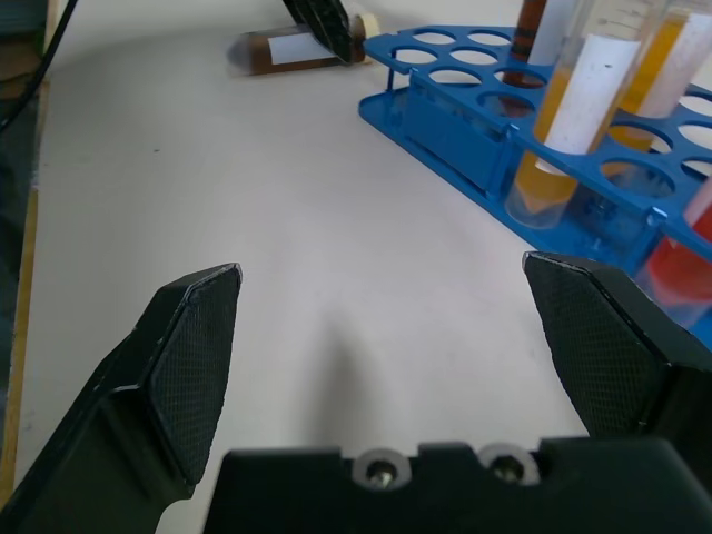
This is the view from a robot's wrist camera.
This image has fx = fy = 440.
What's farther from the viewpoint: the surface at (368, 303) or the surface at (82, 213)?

The surface at (82, 213)

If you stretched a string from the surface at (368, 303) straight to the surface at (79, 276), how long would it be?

12.0 cm

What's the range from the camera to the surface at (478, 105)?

21.7 cm

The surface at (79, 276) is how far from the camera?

17.9 cm

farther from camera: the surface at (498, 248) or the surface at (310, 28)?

The surface at (310, 28)

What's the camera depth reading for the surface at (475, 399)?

15.1 cm

